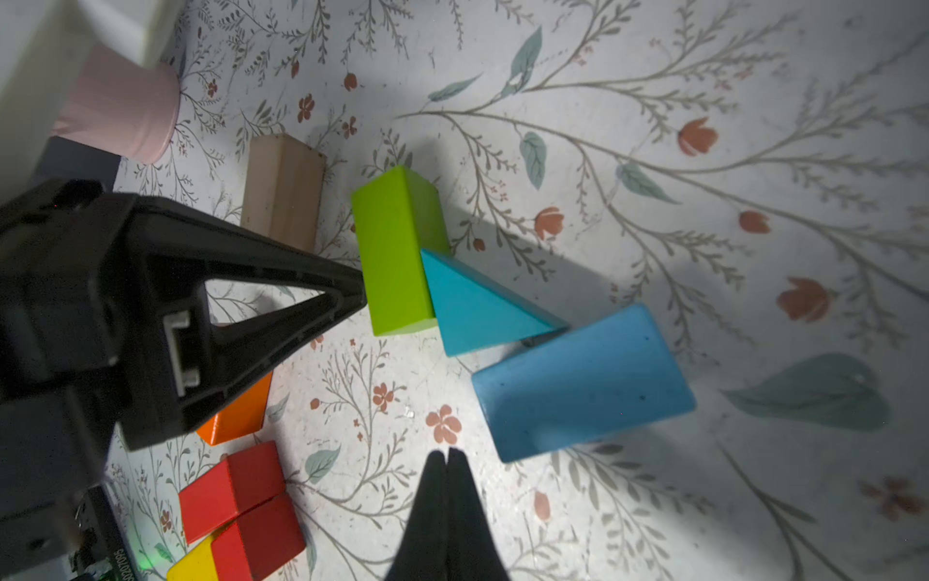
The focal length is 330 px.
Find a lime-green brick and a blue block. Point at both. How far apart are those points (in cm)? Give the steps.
Lime-green brick: pixel (395, 206), depth ≈ 13.1 cm
Blue block: pixel (601, 382), depth ≈ 9.2 cm
Difference across the image ≈ 8.5 cm
Depth difference = 13.1 - 9.2 = 3.9 cm
Straight-line distance = sqrt(difference across the image^2 + depth difference^2) = sqrt(8.5^2 + 3.9^2) = 9.4 cm
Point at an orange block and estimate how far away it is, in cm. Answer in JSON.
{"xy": [240, 420], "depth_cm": 19.4}
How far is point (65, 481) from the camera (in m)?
0.078
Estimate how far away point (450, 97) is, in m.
0.158
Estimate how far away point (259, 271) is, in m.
0.111
